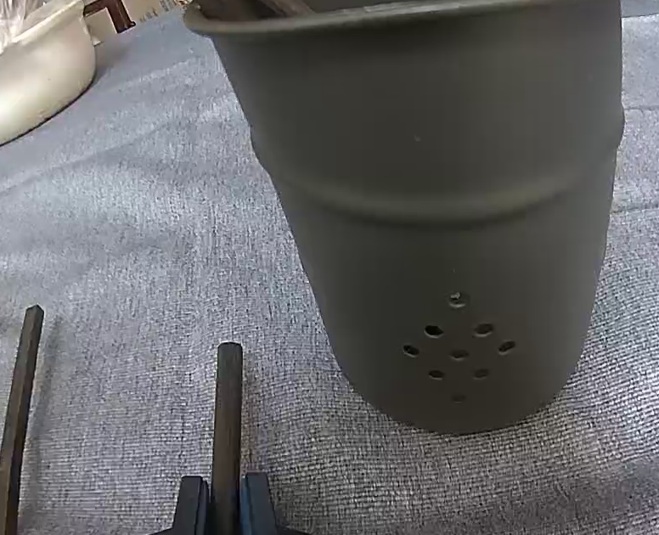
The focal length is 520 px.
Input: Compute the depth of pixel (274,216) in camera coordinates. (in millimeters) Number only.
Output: 206
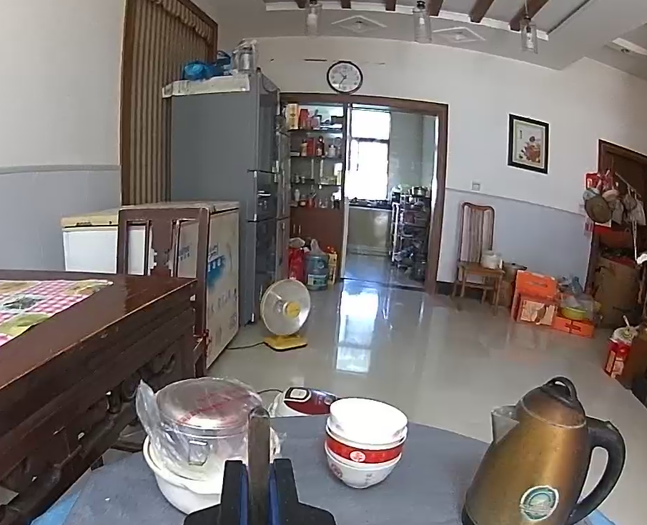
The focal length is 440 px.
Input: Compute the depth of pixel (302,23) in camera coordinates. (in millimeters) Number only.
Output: 4048
